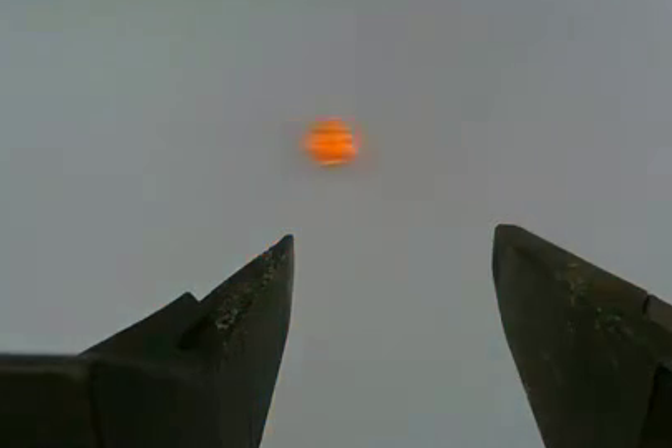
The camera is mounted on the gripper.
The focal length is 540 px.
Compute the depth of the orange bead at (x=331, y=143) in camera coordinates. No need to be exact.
28 centimetres

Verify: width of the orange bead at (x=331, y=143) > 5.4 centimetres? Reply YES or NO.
NO

